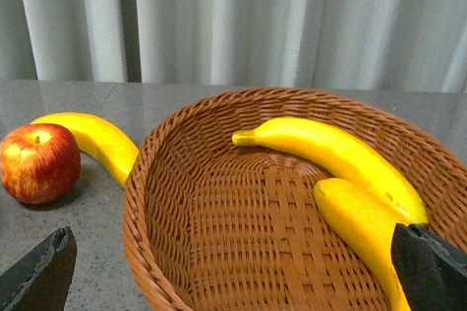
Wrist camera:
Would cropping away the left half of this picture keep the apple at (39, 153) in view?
no
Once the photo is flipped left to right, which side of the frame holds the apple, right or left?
right
